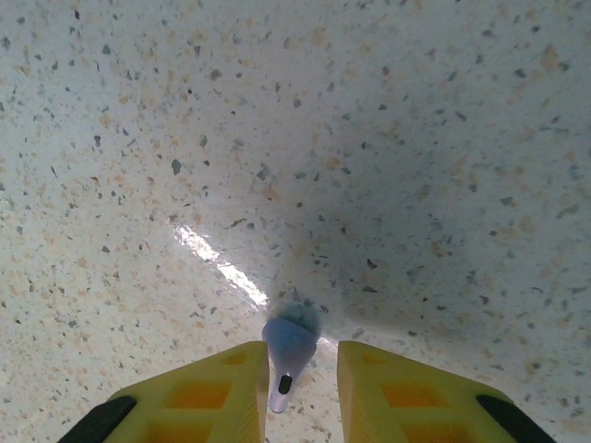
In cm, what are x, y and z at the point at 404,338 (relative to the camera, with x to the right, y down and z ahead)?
(3.1, 3.2, 10.3)

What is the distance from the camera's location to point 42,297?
132 mm

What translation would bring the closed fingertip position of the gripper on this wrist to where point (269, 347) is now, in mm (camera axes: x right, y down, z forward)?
(-9, 1, 12)

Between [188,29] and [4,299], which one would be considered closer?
[188,29]

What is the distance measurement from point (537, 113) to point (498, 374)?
69 mm

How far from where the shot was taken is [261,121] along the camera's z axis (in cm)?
9.9

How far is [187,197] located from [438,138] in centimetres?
7.2

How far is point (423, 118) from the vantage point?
89 mm

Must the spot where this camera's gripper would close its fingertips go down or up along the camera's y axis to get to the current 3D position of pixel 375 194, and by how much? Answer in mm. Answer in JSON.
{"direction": "up", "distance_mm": 43}

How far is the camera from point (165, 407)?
6.2 cm

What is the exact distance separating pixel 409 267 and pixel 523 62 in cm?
5.6

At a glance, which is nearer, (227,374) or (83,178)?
(227,374)

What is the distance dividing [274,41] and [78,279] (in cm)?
10.3

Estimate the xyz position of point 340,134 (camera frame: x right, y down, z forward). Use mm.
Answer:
(11, -24, 95)

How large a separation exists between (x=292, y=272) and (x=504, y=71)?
7.4 centimetres

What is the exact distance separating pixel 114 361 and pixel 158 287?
0.04 meters

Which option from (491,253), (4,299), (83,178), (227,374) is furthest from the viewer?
(4,299)

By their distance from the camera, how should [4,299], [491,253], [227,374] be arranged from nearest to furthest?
[227,374]
[491,253]
[4,299]

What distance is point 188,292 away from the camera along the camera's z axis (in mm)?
117

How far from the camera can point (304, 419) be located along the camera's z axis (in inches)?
4.63

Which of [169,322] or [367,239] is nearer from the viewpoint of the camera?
[367,239]

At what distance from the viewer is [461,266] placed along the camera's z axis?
9.5cm

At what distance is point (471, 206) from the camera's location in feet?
0.30

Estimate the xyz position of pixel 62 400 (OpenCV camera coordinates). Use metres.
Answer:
(-0.093, 0.069, 0.141)

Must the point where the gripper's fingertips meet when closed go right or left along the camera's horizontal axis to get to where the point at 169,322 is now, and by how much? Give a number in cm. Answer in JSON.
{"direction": "left", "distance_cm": 4.4}

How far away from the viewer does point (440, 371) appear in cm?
7.2

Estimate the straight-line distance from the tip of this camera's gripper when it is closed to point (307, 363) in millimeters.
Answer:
14
